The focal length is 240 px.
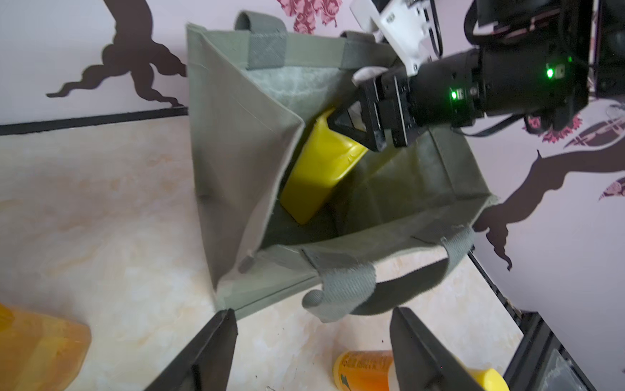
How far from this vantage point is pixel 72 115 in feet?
1.33

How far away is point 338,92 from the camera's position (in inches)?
11.95

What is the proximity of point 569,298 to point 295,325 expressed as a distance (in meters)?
0.62

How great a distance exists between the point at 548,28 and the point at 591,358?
0.74m

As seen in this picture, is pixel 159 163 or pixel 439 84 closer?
pixel 439 84

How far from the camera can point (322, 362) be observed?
0.37 m

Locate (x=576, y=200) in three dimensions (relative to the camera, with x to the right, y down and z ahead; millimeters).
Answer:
(533, 9, 484)

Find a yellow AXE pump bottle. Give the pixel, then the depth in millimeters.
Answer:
(318,172), 352 millimeters

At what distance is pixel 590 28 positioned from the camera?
155 mm

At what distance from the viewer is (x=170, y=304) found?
0.33 metres

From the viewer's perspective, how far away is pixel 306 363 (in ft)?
1.19

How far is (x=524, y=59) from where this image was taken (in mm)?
173

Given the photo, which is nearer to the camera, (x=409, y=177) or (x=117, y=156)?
(x=409, y=177)

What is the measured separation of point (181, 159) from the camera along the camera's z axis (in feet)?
1.41

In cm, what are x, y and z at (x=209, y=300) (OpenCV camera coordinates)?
(-14.9, 14.1, 34.9)

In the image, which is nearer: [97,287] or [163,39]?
[97,287]

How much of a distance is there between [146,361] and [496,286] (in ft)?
2.45

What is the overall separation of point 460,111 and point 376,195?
0.17m
